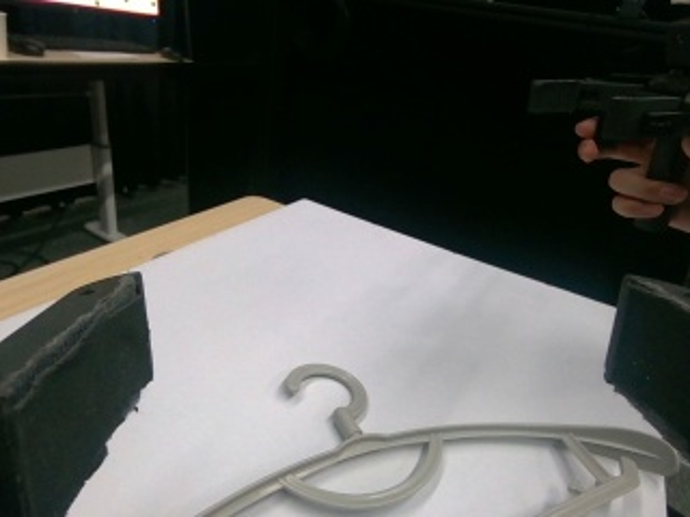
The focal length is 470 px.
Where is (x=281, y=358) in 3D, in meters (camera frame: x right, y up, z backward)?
(-0.056, -0.087, -0.407)

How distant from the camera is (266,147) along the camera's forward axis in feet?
5.110

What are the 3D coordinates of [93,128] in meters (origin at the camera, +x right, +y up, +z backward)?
(-0.931, 0.483, -1.708)

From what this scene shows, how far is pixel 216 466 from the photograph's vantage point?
0.304 meters

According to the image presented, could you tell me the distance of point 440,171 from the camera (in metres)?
1.244

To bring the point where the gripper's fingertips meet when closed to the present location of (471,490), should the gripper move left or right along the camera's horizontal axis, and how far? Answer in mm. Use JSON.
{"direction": "right", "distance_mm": 78}

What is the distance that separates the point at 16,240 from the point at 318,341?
1.931 metres

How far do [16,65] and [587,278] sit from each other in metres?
1.365

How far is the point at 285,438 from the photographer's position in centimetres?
33.2

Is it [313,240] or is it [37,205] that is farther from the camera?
[37,205]

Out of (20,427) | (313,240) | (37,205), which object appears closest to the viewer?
(20,427)

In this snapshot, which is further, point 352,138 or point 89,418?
point 352,138

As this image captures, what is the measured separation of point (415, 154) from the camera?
1281mm

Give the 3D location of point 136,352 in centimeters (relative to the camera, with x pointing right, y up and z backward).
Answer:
(-3.7, -1.7, -8.3)

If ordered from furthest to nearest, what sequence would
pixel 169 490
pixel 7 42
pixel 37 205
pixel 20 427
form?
pixel 37 205, pixel 7 42, pixel 169 490, pixel 20 427

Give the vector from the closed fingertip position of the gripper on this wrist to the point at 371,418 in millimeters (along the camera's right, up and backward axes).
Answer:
(13, -116, -247)

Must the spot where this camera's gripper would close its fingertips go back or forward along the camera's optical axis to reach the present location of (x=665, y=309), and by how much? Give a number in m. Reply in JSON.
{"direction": "back", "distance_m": 0.034}

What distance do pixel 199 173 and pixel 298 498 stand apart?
1589mm

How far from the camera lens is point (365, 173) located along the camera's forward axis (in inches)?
55.08

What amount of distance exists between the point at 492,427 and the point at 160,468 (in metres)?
0.244

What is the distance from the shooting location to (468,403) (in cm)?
38.9

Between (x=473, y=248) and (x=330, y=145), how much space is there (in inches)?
21.50

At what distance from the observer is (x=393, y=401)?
1.243 feet

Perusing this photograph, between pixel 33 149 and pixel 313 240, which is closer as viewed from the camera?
pixel 313 240

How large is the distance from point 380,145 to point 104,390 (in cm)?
132.3

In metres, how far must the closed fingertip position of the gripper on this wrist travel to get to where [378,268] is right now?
0.462

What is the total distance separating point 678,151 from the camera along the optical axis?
0.334m
